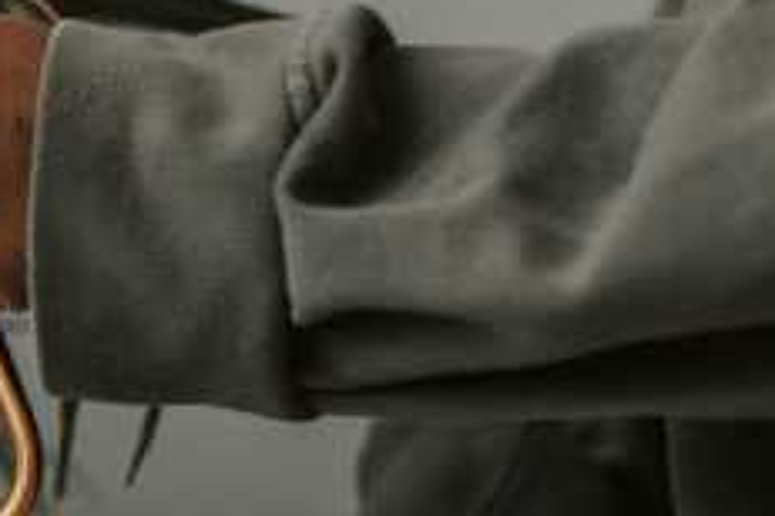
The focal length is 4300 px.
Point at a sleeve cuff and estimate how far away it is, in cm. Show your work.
Location: (162, 216)
Edge pixels: (162, 35), (162, 400)
Size in the image = 400 − 35 = 365 px
Real size ≈ 10.0 cm
Depth = focal length × real size ÷ size in the image = 4300 × 10.0 ÷ 365 = 117.8 cm
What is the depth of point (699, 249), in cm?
112.0
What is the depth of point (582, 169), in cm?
116.7
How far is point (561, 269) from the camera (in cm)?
113.9
